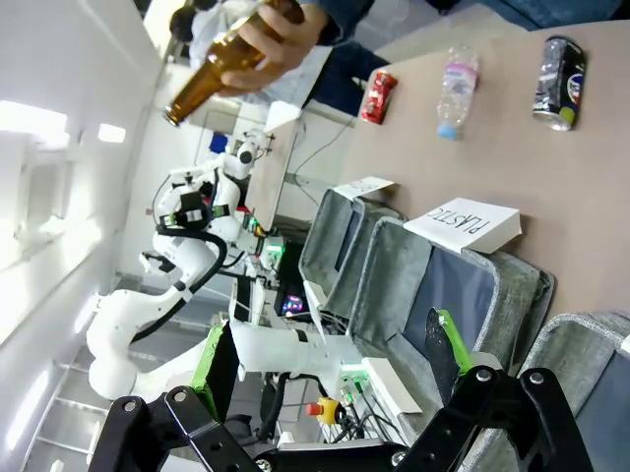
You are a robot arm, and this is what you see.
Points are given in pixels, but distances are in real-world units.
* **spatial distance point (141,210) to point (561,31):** 6.30 m.
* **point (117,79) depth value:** 3.54 m.
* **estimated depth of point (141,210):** 5.65 m.
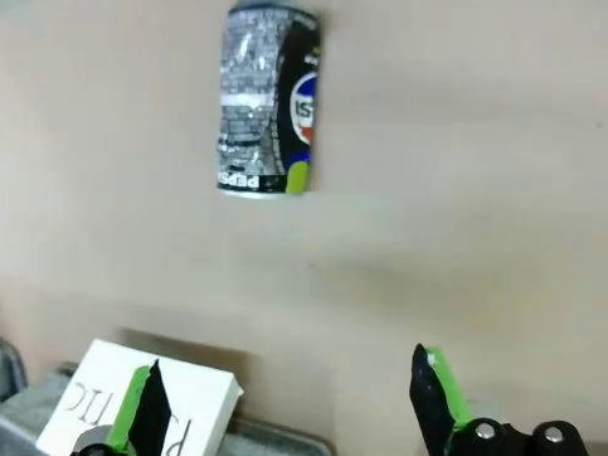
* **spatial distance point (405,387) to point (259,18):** 0.23 m.
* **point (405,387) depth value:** 0.27 m.
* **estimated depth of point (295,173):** 0.24 m.
